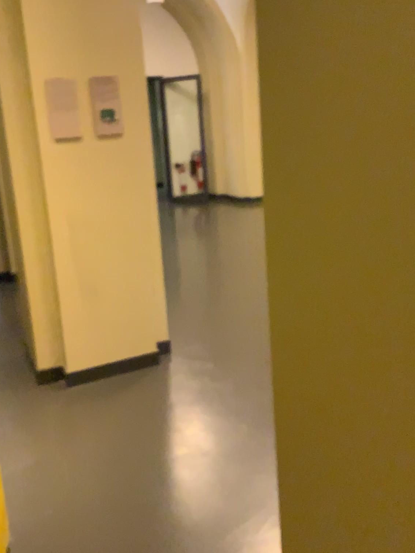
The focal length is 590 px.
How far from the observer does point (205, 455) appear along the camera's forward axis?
104 inches

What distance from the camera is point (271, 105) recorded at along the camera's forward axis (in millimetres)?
648

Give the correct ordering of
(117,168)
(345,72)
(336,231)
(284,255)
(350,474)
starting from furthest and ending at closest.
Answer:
(117,168) → (284,255) → (350,474) → (336,231) → (345,72)

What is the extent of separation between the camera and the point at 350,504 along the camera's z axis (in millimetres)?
639

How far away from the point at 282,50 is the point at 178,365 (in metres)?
3.12

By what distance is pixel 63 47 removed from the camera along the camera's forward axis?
9.85 feet

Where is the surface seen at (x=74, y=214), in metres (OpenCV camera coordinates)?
(-0.74, -0.34, 3.25)

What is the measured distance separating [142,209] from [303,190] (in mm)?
2911

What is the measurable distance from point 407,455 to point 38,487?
7.46ft

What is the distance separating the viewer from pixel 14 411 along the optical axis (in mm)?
3167

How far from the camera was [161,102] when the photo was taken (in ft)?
11.3

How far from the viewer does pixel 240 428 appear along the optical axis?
2.84 meters

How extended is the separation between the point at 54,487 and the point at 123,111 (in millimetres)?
1916

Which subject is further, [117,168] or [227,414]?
[117,168]

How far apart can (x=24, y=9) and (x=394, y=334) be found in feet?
9.88

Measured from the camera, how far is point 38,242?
130 inches

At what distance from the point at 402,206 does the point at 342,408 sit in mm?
239

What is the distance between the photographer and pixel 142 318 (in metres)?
3.56

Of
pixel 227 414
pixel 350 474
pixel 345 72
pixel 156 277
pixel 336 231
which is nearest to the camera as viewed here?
pixel 345 72

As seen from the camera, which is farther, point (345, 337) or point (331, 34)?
point (345, 337)

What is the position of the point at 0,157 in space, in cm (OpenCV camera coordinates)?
(-116, -67, 327)

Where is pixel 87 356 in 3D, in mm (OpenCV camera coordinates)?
(-695, 465, 3467)

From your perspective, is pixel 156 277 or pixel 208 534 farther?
pixel 156 277
